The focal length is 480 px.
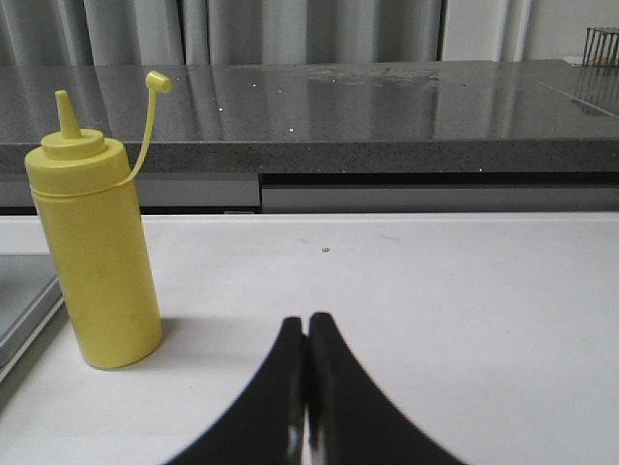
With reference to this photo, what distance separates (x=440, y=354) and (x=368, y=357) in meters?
0.055

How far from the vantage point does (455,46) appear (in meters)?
1.076

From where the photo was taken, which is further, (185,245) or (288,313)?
(185,245)

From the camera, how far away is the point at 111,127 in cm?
62.2

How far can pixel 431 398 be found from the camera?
1.078 ft

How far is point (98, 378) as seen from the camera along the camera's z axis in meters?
0.353

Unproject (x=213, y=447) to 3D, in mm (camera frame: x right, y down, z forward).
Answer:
(-12, 30, 64)

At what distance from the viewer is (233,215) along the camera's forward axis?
1.966 ft

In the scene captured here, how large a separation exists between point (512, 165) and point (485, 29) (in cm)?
63.7

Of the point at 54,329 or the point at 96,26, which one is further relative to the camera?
the point at 96,26

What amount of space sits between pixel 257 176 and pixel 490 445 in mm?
394

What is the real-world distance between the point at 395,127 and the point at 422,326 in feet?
0.940

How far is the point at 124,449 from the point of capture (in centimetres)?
29.9

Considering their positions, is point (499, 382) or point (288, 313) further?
point (288, 313)

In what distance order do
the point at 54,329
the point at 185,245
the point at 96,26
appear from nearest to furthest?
1. the point at 54,329
2. the point at 185,245
3. the point at 96,26

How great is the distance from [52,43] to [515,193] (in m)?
1.102

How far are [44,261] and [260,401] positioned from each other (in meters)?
0.425

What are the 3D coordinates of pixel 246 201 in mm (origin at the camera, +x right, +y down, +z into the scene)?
(-77, -26, 607)

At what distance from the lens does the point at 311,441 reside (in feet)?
0.316

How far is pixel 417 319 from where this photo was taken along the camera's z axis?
1.332 feet

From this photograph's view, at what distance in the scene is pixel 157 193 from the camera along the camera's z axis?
60.5cm

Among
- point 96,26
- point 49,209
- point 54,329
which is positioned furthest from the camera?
point 96,26

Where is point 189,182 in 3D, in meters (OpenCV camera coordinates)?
(-0.147, -0.048, 0.598)
